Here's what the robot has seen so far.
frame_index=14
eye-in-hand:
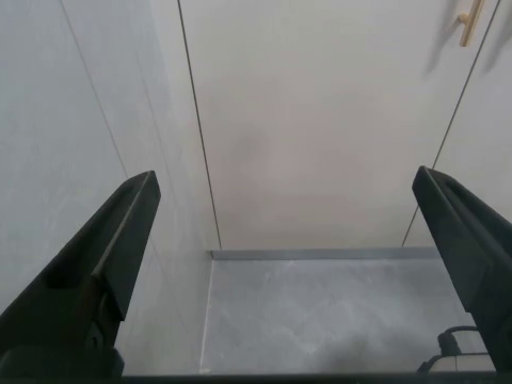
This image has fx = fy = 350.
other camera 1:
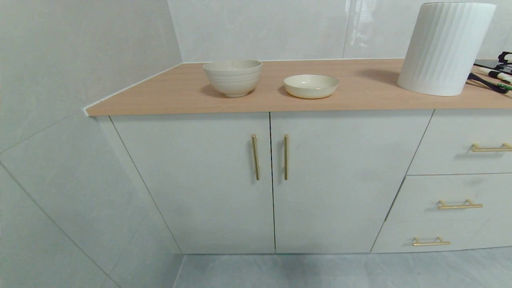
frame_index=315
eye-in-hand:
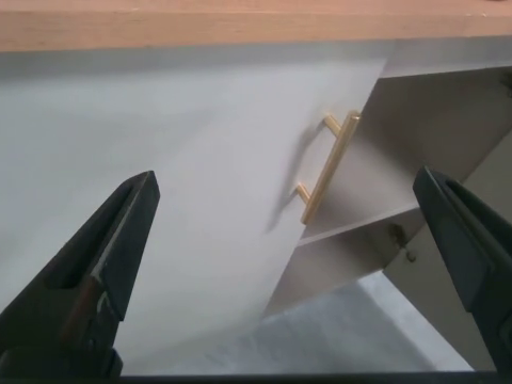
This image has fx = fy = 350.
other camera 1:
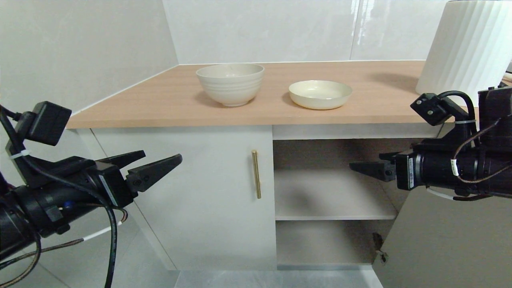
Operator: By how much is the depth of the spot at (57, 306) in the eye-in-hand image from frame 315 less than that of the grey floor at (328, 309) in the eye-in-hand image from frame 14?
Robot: 71.0 centimeters.
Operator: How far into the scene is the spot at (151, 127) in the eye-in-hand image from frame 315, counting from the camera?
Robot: About 22.8 centimeters.
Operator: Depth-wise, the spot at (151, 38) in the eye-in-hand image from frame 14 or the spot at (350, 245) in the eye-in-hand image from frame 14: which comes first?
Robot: The spot at (151, 38) in the eye-in-hand image from frame 14.
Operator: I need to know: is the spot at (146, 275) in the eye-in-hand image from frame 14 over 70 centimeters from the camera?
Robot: No.
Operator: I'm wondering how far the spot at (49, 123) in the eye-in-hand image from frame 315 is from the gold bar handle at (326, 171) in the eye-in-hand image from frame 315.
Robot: About 25.2 centimeters.
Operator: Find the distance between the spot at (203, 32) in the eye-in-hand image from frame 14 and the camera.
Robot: About 46.2 centimeters.
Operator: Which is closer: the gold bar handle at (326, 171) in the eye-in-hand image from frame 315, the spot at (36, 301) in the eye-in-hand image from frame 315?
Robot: The spot at (36, 301) in the eye-in-hand image from frame 315.
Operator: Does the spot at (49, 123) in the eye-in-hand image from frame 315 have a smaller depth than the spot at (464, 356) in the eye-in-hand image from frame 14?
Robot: Yes.
